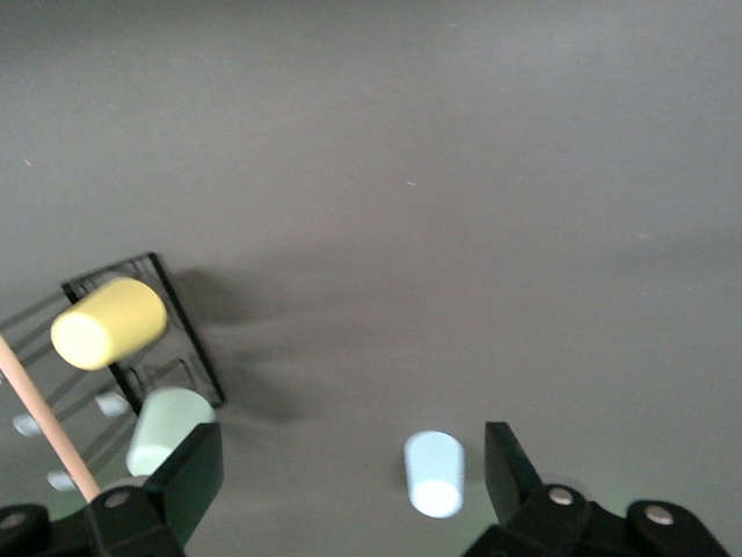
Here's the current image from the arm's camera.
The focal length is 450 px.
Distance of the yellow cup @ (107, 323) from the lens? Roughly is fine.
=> 44 cm
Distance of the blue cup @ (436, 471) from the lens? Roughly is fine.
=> 55 cm
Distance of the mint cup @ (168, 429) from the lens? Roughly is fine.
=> 48 cm
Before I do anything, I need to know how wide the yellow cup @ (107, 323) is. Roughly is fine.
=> 7 cm
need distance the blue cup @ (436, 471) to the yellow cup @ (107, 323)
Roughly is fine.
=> 41 cm
